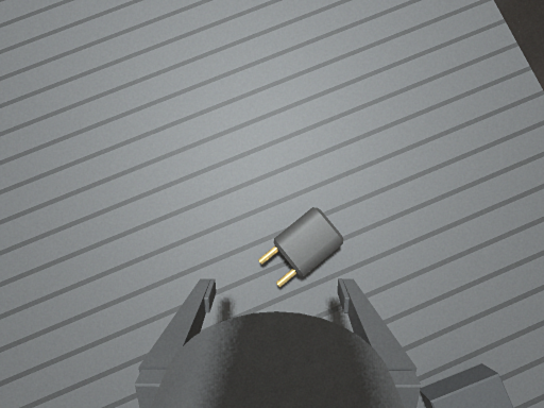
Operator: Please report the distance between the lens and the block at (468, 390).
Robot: Its depth is about 7.3 inches.
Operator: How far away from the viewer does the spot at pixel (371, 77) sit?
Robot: 8.9 inches.
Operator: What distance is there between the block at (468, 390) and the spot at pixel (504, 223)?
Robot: I'd say 4.5 inches.
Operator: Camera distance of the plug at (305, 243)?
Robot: Depth: 7.6 inches.
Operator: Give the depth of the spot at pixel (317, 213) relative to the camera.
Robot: It's about 7.7 inches away.
